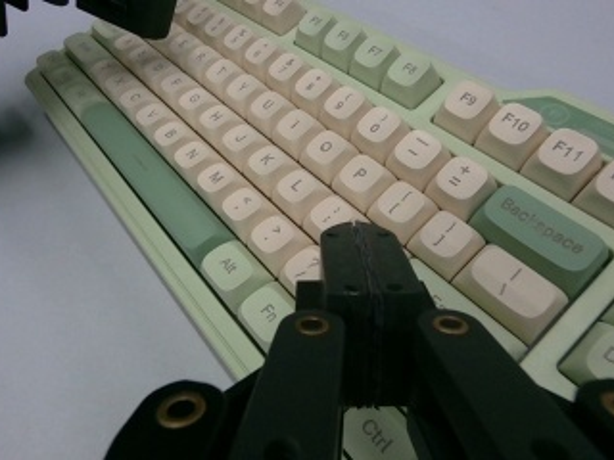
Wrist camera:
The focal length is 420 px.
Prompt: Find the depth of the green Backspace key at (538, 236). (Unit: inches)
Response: About 4.7 inches

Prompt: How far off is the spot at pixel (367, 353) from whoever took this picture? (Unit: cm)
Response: About 7.5 centimetres

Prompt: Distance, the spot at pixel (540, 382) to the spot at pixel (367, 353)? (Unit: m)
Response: About 0.062 metres

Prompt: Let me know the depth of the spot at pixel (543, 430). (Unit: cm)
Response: About 4.5 centimetres

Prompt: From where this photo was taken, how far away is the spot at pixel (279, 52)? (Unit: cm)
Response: About 19.2 centimetres

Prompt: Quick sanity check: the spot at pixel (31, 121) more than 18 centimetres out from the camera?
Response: Yes

